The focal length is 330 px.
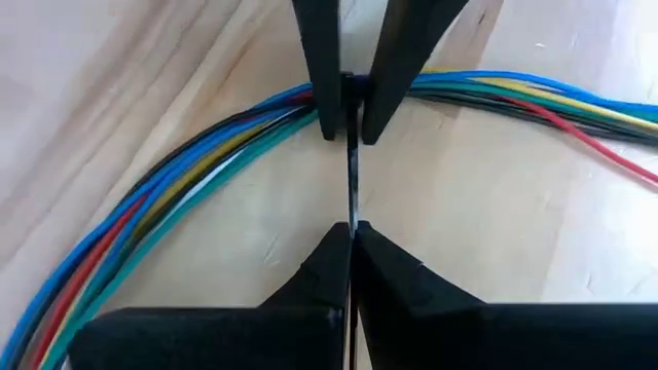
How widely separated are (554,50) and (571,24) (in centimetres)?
1.5

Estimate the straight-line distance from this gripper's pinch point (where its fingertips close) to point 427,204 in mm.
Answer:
25

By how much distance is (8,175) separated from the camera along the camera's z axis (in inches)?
4.49

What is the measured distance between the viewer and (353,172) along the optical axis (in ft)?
0.37

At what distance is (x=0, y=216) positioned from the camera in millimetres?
111

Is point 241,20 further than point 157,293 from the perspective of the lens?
Yes

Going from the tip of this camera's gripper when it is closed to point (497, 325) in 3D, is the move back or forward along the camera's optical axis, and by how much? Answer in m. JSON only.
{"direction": "back", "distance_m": 0.074}

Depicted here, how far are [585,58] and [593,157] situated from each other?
0.136 ft

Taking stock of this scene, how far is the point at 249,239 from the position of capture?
11.0 centimetres

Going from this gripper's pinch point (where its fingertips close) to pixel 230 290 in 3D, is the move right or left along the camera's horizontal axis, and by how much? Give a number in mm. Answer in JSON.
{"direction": "left", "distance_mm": 42}

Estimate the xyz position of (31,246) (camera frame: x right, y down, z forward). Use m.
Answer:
(-0.099, 0.020, 0.110)

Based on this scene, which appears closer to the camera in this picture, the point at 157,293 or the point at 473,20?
the point at 157,293

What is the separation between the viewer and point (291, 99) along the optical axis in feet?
0.40

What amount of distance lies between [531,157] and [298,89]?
86mm

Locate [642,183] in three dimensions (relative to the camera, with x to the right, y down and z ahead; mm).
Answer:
(110, -1, 116)

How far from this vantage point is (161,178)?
0.11 meters

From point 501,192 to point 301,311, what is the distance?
0.321 feet

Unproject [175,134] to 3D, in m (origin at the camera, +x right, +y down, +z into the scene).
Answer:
(-0.055, -0.018, 0.119)

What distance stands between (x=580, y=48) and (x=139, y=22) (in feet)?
0.57

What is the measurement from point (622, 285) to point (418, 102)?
8.9 centimetres

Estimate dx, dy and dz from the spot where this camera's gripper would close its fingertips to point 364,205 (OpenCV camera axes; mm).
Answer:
(1, -12, 1)

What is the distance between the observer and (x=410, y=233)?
10.8 centimetres

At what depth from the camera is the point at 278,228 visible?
0.361 feet

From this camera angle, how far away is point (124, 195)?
113mm
